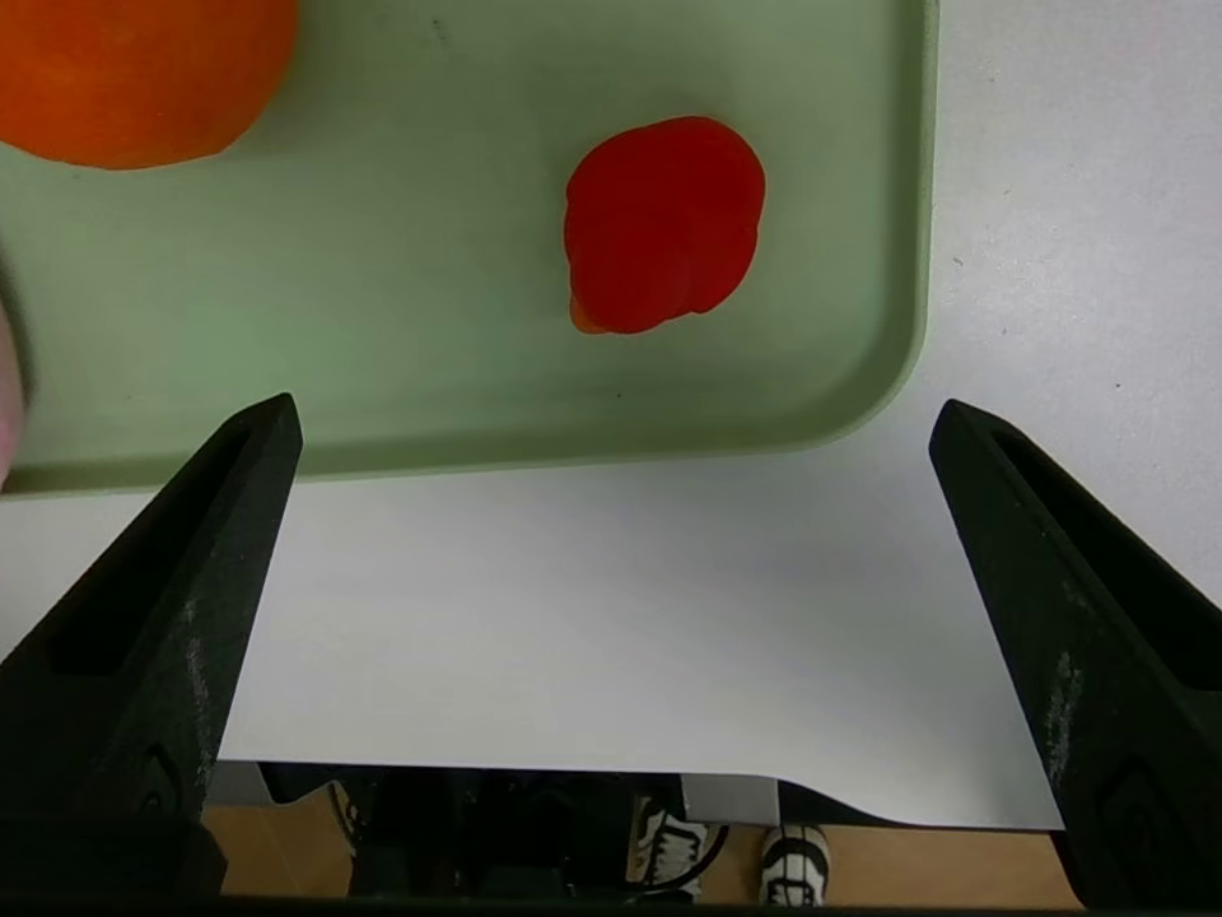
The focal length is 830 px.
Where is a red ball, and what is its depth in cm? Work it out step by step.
Pixel: (662, 224)
Opposite edges: (665, 120), (665, 322)
Size in pixels = 322 − 120 = 202 px
Actual size ≈ 4.7 cm
Depth = focal length × actual size / size in pixels = 830 × 4.7 / 202 = 19.3 cm
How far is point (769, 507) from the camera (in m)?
0.246
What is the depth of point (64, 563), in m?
0.310
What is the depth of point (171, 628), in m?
0.083
